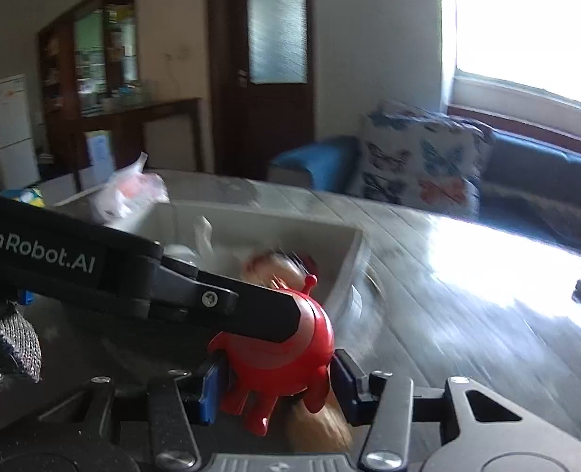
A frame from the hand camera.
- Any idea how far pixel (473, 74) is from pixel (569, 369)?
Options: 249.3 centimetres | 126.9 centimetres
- 249.3 centimetres
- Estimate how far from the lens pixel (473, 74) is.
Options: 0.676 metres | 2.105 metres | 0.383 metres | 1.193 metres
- 2.105 metres
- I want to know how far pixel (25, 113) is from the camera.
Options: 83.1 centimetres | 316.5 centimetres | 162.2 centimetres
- 316.5 centimetres
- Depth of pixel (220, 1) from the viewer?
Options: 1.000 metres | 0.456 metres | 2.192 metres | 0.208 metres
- 2.192 metres
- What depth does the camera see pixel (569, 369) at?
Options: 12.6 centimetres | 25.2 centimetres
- 25.2 centimetres
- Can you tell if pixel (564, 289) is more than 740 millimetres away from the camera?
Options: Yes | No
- No
